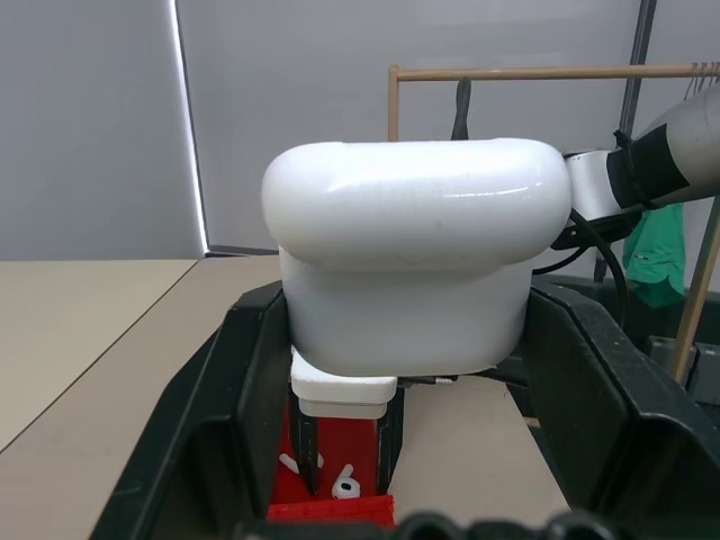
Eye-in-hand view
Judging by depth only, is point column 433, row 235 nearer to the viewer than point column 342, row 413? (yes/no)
yes
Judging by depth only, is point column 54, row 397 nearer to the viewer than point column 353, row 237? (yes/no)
no
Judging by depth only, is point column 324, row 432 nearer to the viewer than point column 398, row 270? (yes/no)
no
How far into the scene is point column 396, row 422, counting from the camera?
around 259 mm
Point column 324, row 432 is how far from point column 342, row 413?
around 57 mm
